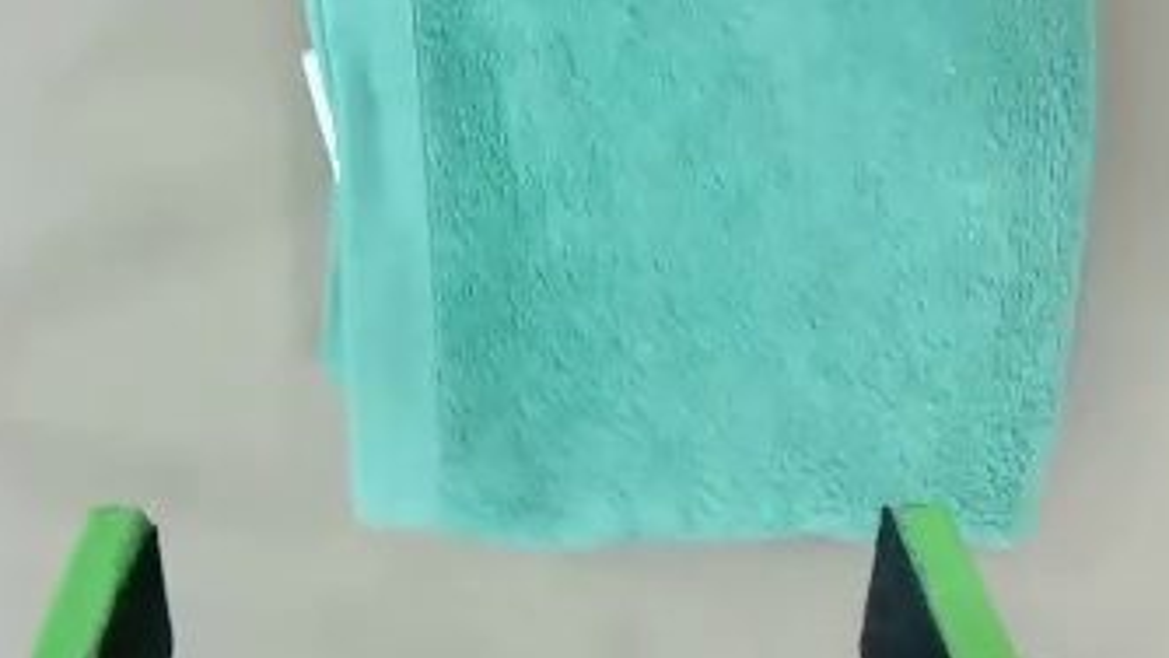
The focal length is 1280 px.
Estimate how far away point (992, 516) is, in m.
0.283
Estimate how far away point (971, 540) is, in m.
0.288
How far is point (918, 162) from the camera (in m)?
0.263
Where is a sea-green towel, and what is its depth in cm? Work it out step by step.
Location: (712, 110)
Opposite edges: (323, 117), (1093, 117)
Size in pixels = 1093 − 323 = 770 px
Actual size ≈ 17.4 cm
Depth = focal length × actual size ÷ size in pixels = 1280 × 17.4 ÷ 770 = 28.9 cm
